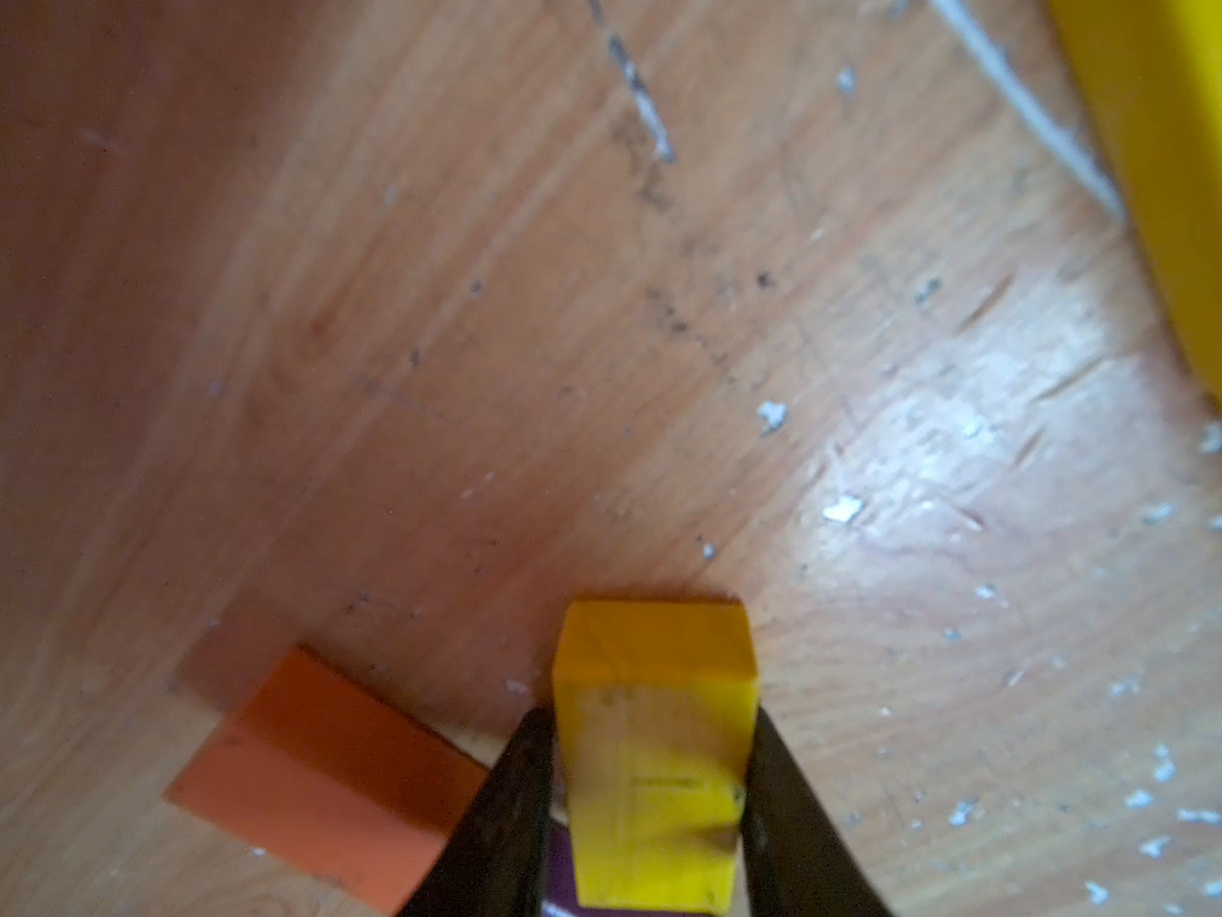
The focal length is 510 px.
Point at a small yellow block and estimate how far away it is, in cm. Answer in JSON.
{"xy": [657, 685], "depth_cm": 7.1}
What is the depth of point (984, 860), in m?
0.108
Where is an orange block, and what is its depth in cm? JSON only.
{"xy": [321, 775], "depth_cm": 8.2}
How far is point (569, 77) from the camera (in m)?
0.054
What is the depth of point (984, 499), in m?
0.072
